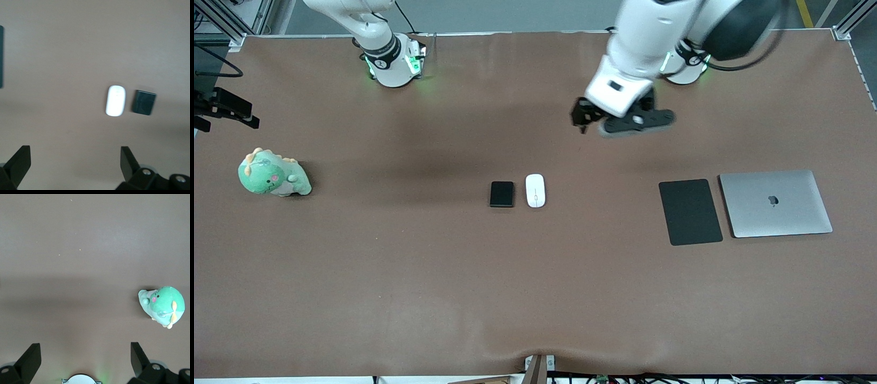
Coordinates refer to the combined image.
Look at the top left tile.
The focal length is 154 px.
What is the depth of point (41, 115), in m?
0.558
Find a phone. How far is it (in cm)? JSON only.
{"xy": [144, 102], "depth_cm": 56.2}
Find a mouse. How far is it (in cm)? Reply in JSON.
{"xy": [115, 101], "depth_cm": 54.3}
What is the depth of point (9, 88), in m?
0.534
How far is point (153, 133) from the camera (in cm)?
59.7
